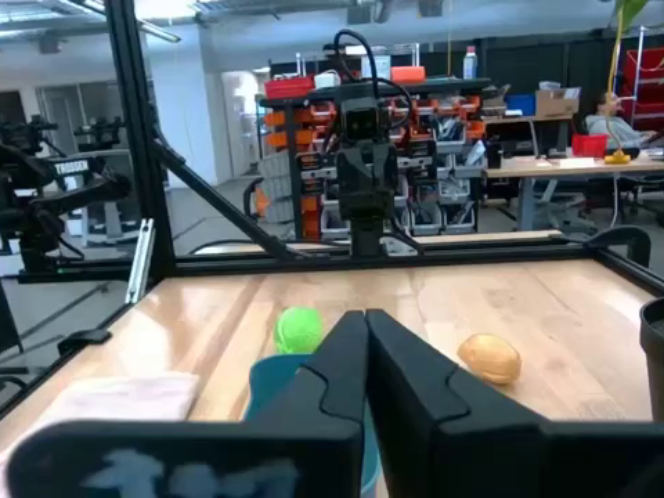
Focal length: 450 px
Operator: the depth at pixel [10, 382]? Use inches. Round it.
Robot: about 18 in
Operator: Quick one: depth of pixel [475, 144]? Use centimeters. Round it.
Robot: about 228 cm
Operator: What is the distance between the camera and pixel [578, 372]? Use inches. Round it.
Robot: about 17 in
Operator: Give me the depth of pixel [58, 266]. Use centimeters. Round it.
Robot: about 81 cm
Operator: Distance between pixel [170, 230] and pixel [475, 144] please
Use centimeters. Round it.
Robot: about 187 cm
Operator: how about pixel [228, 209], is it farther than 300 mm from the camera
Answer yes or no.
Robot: yes
